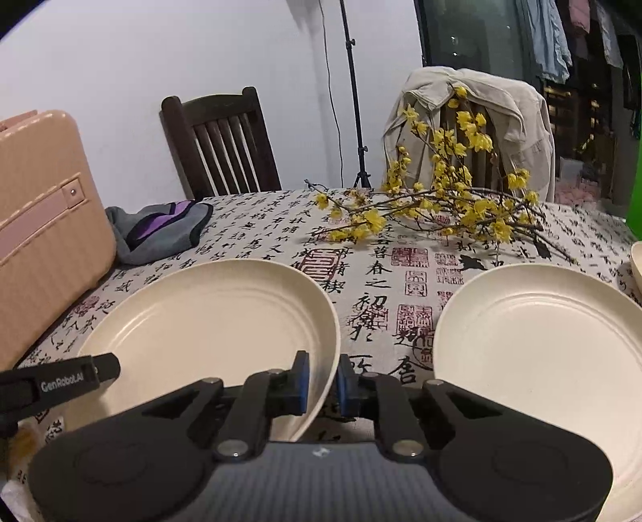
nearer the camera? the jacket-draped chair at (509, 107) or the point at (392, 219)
point at (392, 219)
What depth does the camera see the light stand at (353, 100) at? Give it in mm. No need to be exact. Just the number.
1288
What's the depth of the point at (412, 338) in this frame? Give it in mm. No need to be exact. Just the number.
194
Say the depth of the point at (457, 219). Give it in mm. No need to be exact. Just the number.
333
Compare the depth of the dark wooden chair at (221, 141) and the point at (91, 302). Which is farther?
dark wooden chair at (221, 141)
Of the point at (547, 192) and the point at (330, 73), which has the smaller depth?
point at (547, 192)
